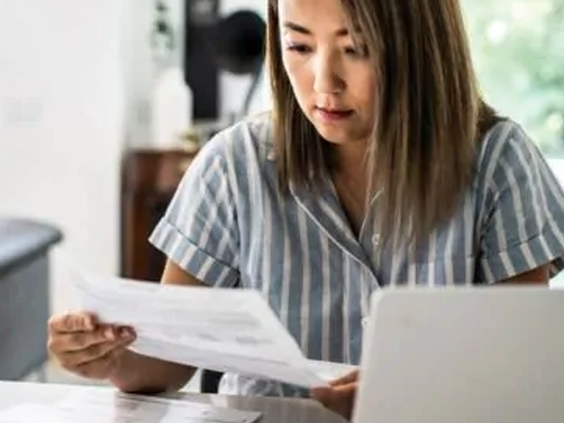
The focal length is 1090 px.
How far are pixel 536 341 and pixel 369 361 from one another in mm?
106

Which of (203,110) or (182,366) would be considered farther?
(203,110)

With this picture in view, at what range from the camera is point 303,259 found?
129 centimetres

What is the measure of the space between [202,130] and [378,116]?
129 inches

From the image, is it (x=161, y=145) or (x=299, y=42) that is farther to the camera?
(x=161, y=145)

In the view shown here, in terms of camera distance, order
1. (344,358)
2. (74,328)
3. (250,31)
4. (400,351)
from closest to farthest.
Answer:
(400,351) < (74,328) < (344,358) < (250,31)

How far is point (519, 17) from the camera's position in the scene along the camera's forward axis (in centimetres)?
454

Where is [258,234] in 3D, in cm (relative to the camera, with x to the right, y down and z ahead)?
(-3, 3, 130)

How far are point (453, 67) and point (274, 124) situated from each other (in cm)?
23

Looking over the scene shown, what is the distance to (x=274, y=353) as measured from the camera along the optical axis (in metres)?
0.88

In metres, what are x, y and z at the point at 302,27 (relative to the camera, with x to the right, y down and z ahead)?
(0.02, -0.20, 1.19)

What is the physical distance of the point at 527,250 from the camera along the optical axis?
124 centimetres

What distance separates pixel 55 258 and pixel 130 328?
327cm

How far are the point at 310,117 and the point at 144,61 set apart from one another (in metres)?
3.41

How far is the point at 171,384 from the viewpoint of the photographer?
3.97 ft

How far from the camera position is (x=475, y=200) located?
126cm

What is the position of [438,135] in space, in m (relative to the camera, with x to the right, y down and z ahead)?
(0.17, -0.08, 1.23)

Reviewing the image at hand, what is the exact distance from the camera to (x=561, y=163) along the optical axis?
4.62 meters

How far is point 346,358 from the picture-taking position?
128 cm

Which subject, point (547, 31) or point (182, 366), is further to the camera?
point (547, 31)

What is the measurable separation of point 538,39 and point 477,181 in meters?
3.47

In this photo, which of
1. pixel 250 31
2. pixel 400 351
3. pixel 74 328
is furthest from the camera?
pixel 250 31

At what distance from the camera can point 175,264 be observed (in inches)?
51.4
